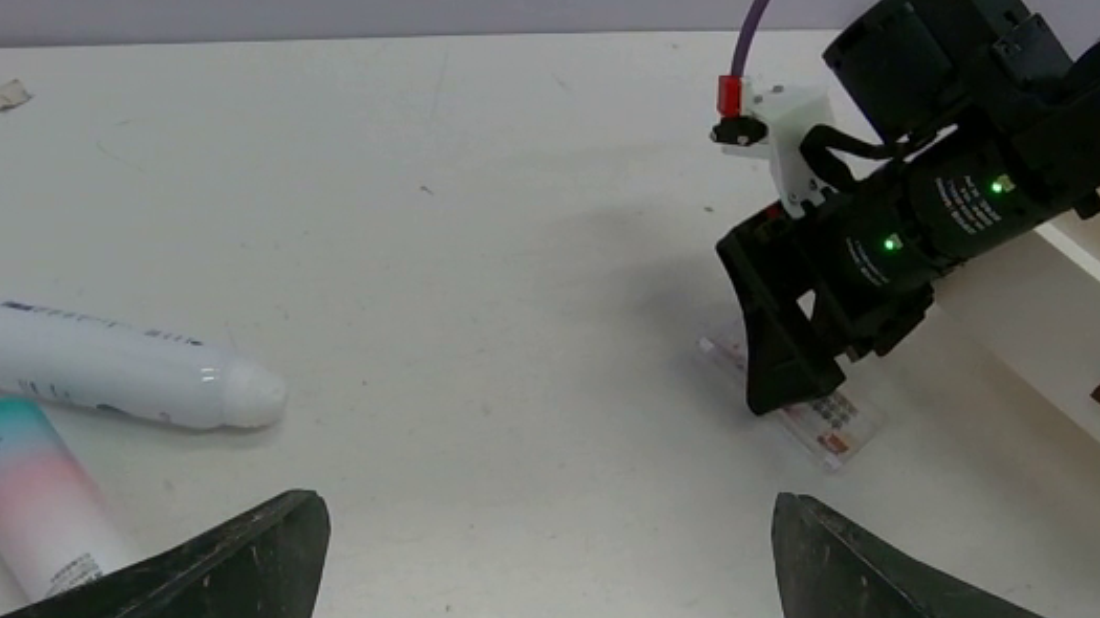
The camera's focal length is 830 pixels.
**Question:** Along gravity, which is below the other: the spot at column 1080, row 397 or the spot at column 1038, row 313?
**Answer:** The spot at column 1080, row 397.

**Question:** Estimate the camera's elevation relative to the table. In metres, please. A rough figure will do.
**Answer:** 0.39 m.

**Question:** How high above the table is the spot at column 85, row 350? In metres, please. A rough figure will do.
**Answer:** 0.04 m.

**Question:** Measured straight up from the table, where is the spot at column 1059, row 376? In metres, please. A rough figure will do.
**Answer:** 0.09 m.

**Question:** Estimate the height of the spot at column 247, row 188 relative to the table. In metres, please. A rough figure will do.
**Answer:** 0.00 m.

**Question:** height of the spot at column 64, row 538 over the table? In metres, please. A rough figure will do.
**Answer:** 0.04 m.

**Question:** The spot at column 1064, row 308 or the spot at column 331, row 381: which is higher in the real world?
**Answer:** The spot at column 1064, row 308.

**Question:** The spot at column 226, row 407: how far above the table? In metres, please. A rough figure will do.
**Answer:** 0.03 m.

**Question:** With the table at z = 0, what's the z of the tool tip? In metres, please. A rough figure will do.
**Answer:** 0.26 m.

